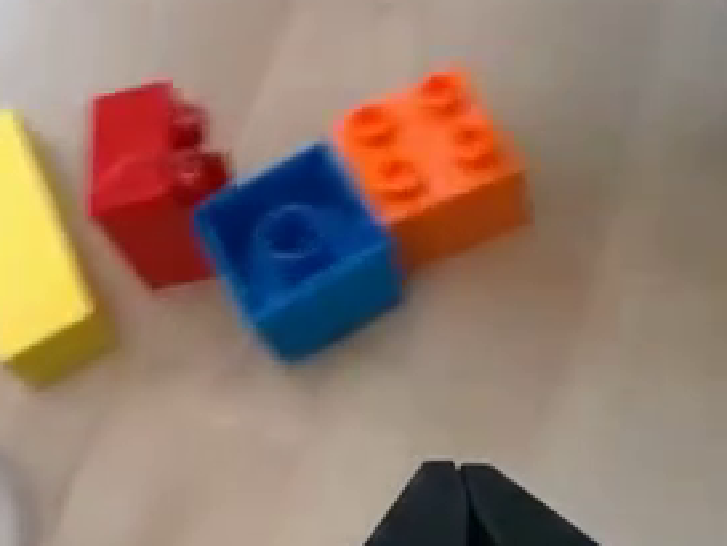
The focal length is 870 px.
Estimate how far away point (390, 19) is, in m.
0.22
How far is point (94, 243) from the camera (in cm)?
21.1
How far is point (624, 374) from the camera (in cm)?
17.0
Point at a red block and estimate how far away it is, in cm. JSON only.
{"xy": [155, 171], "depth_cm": 17.8}
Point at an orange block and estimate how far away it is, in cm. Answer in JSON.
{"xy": [422, 142], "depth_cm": 18.1}
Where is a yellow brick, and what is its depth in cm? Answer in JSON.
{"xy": [41, 318], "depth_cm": 18.7}
